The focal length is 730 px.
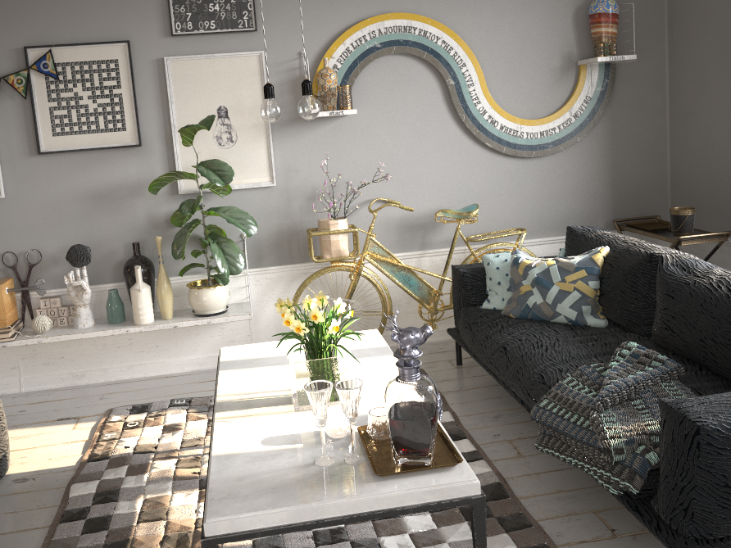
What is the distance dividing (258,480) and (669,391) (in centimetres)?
143

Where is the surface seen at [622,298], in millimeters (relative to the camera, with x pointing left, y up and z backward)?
(-1168, -109, -3339)

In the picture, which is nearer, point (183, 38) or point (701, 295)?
point (701, 295)

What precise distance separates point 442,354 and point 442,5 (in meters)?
2.13

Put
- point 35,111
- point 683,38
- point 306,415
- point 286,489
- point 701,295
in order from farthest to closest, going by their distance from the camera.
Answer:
point 683,38
point 35,111
point 701,295
point 306,415
point 286,489

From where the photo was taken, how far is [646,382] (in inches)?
101

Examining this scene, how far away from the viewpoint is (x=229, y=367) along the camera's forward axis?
2949 millimetres

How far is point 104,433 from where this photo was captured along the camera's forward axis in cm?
361

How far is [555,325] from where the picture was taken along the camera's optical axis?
348cm

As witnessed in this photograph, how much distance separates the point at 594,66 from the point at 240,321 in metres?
2.74

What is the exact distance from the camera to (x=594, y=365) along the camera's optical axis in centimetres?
283

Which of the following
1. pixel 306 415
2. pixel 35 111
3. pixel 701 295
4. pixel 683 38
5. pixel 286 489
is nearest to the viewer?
pixel 286 489

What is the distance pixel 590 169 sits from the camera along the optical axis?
15.4 ft

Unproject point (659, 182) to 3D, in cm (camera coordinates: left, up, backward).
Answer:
(-194, 61, -480)

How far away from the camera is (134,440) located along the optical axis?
3516 mm

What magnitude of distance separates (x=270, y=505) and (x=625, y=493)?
1187 mm

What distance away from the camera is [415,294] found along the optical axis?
446 centimetres

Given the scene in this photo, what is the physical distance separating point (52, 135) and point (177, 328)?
4.43 ft

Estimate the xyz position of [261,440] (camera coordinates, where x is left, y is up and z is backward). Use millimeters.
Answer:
(318, -507, -2264)

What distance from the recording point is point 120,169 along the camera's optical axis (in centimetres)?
421

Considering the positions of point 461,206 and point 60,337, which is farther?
point 461,206

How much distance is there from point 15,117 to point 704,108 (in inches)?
160
